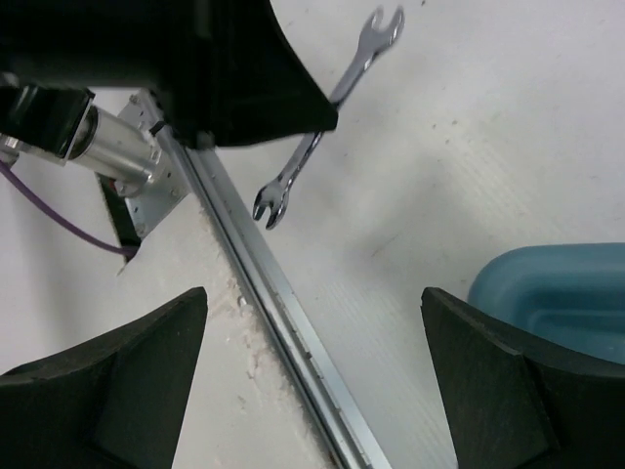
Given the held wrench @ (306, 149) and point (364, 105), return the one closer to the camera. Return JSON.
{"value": "held wrench @ (306, 149)"}
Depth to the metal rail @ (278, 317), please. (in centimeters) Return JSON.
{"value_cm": 33.0}
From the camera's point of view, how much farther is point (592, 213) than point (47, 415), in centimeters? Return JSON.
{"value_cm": 17.4}
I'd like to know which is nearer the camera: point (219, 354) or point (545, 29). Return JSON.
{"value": "point (545, 29)"}
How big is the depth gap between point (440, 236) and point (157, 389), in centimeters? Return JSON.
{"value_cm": 17.4}
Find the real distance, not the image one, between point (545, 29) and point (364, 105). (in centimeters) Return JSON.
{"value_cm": 14.2}
